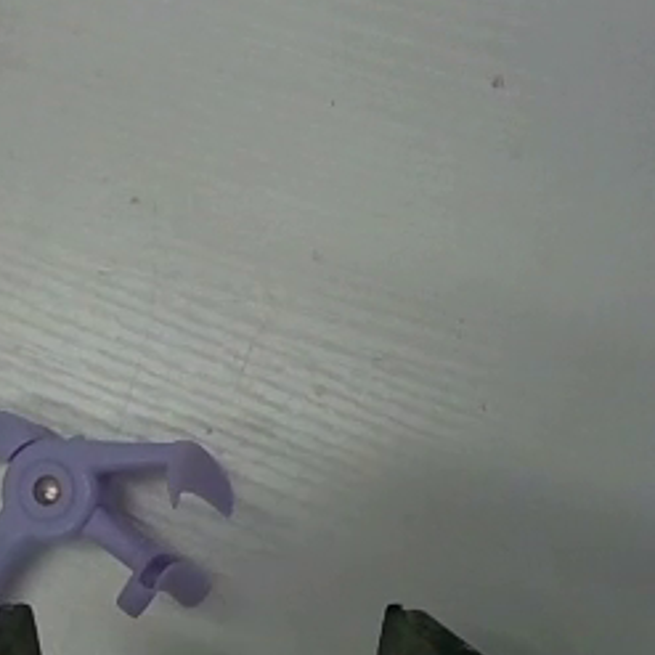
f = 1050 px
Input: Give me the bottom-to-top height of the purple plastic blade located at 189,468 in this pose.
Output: 1.6 cm
